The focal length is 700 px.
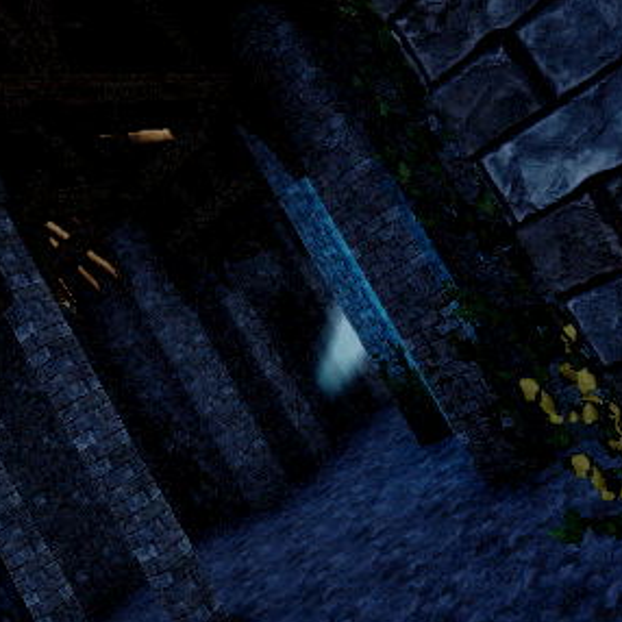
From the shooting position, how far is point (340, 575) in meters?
10.3

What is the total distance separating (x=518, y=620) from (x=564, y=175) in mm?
6116

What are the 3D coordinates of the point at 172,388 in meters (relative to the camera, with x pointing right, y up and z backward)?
(-3.50, -1.92, -18.21)

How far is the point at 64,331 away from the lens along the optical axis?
947 cm

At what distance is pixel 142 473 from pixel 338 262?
632 cm

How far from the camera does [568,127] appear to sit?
59.0 inches

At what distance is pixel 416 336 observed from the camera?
10046 mm

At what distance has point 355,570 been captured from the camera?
33.2 feet

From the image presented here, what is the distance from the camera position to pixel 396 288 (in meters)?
9.99

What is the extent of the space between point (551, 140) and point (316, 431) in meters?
18.0

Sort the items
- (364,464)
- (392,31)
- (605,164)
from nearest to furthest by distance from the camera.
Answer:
(605,164) → (392,31) → (364,464)

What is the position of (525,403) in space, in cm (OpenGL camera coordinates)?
(309, -129, -998)

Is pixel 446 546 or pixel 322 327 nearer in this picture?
pixel 446 546

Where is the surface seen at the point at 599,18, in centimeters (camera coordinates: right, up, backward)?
(61, 62, -141)

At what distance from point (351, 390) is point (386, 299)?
1116 cm

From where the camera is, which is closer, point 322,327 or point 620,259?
point 620,259

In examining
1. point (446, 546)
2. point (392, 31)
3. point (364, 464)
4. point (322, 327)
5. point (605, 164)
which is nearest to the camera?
point (605, 164)

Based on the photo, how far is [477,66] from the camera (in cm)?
156

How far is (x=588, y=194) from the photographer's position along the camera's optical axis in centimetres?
152

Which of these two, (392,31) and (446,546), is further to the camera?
(446,546)

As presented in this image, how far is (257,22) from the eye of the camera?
9.91 m

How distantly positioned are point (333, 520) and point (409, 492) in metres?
1.78

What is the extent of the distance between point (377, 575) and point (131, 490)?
11.2 feet
